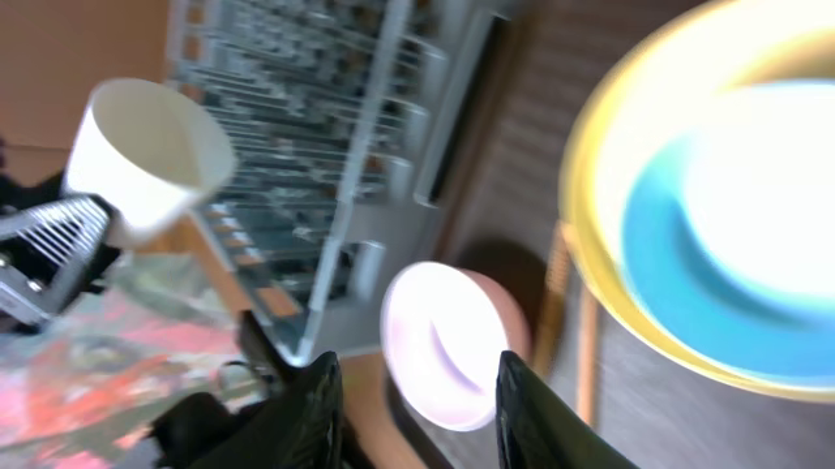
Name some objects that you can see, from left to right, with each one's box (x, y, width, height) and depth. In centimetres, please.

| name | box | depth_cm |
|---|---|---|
| metal dish rack | [167, 0, 338, 366] | 44.8 |
| pink cup | [381, 262, 149, 169] | 35.9 |
| wooden chopstick | [530, 224, 41, 156] | 29.1 |
| yellow plate | [561, 0, 274, 401] | 23.4 |
| wooden chopstick | [577, 285, 22, 142] | 27.5 |
| blue bowl | [621, 135, 214, 252] | 22.2 |

